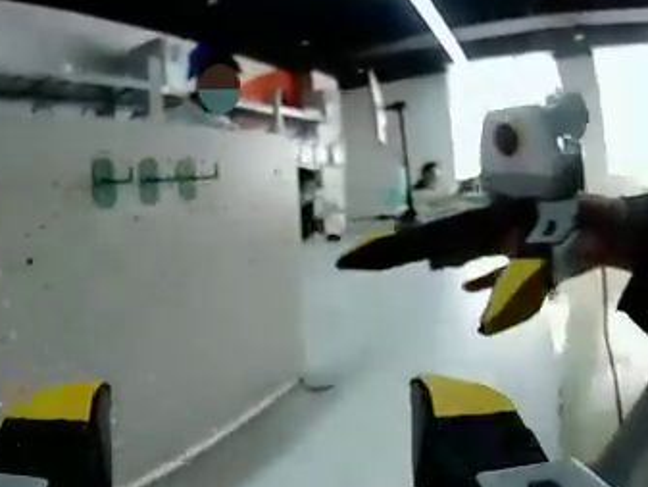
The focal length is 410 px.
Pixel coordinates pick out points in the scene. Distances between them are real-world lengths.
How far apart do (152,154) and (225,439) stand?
0.344 meters

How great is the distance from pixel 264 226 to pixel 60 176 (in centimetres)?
28.4

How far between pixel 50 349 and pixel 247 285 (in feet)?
0.851

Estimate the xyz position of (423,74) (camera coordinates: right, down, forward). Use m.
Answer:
(1.450, -2.266, 5.194)

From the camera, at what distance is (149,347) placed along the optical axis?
0.359m

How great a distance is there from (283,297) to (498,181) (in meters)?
0.365

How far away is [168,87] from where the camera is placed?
2.620 metres

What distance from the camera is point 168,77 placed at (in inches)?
104.25

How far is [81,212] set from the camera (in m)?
0.291

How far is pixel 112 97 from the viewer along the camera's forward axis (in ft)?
8.326

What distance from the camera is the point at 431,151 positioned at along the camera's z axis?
17.259 feet

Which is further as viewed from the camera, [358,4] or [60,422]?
[358,4]

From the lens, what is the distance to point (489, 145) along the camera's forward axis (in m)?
0.273

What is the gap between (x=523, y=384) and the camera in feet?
1.715

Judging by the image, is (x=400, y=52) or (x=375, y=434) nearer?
(x=375, y=434)

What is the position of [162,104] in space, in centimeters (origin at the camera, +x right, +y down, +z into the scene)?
(-108.2, -93.1, 249.7)

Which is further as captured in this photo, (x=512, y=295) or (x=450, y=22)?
(x=450, y=22)

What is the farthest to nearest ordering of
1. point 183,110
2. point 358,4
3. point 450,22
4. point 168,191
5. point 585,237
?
point 450,22 → point 358,4 → point 183,110 → point 168,191 → point 585,237

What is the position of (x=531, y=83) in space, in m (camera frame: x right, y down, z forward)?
(2.849, -1.973, 4.640)

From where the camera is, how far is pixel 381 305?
0.980 meters

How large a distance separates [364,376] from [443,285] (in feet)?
1.827

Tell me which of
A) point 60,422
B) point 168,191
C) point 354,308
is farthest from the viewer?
point 354,308

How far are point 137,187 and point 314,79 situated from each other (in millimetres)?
4930
